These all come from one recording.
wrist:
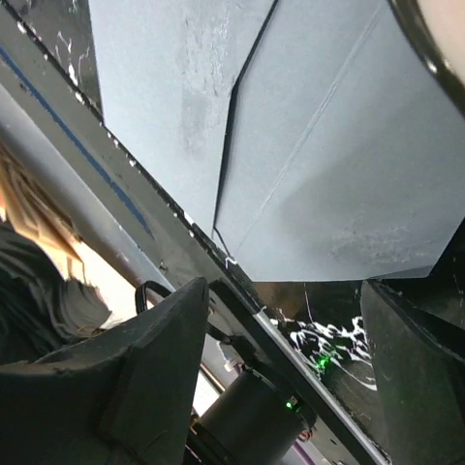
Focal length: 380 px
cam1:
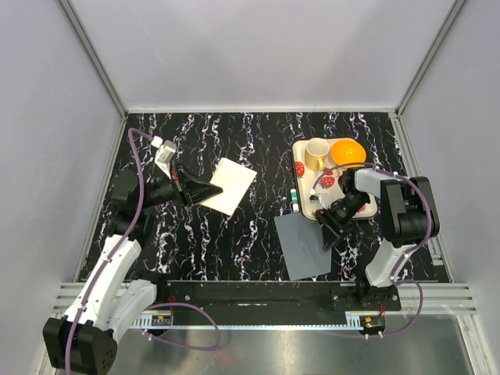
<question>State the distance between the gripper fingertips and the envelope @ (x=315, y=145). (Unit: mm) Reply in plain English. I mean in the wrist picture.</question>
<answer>It measures 56 mm.</answer>
